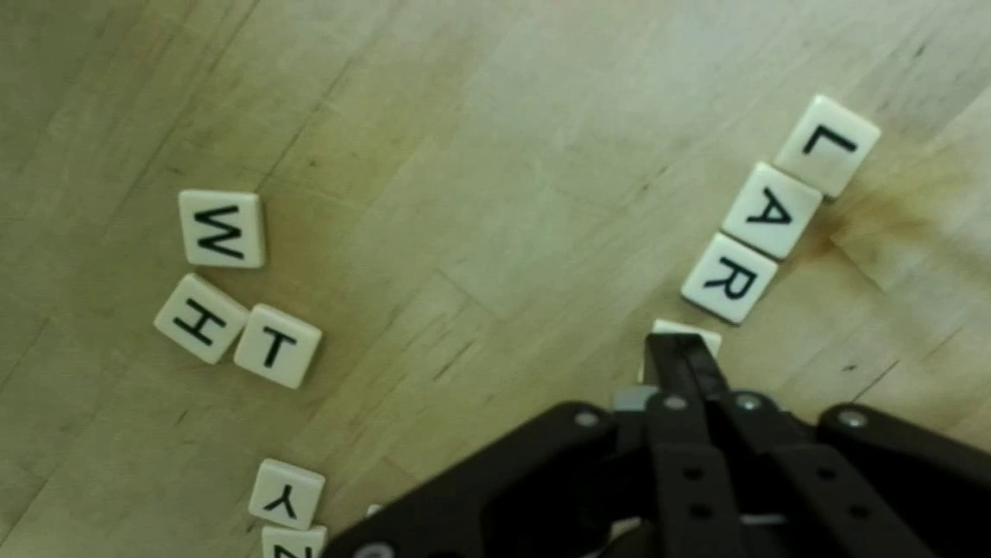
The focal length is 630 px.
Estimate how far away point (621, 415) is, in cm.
13.3
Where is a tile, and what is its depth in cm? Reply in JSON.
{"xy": [201, 316], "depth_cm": 16.7}
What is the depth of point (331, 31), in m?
0.15
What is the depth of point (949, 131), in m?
0.15
